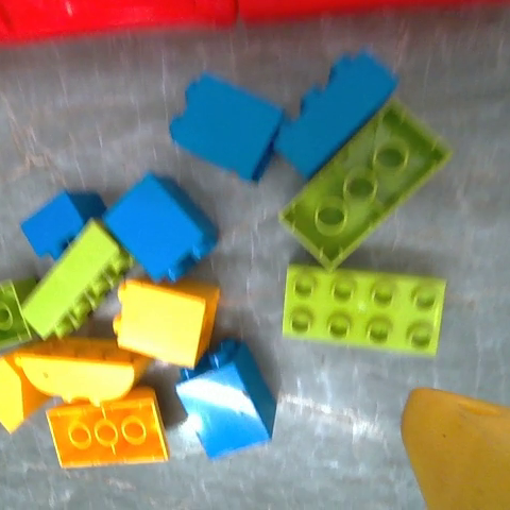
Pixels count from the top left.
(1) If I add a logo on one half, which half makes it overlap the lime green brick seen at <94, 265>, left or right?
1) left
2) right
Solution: 1
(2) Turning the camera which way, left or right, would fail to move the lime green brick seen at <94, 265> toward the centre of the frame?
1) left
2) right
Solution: 2
